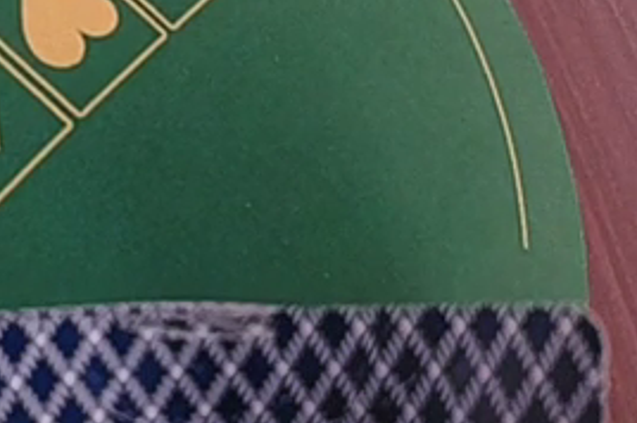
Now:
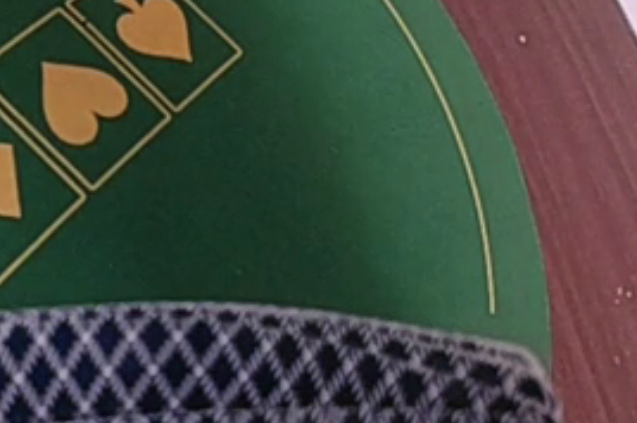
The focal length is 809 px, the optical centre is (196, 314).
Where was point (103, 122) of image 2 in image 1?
[90, 42]
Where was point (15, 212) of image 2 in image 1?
out of view
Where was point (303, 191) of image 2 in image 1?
[317, 115]
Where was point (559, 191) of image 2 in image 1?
[590, 117]
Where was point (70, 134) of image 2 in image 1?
[53, 56]
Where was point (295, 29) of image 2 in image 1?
out of view
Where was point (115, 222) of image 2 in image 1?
[107, 152]
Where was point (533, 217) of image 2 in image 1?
[565, 145]
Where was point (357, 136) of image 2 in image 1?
[374, 56]
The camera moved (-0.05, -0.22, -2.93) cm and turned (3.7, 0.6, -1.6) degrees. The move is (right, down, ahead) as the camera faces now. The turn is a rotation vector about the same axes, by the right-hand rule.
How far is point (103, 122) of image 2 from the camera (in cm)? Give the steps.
Same point in image 1: (90, 42)
Lens distortion: too large to triangulate
Depth ≈ 25.8 cm
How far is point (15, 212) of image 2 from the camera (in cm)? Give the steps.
Same point in image 1: out of view, so can't triangulate
Depth ≈ 23.7 cm
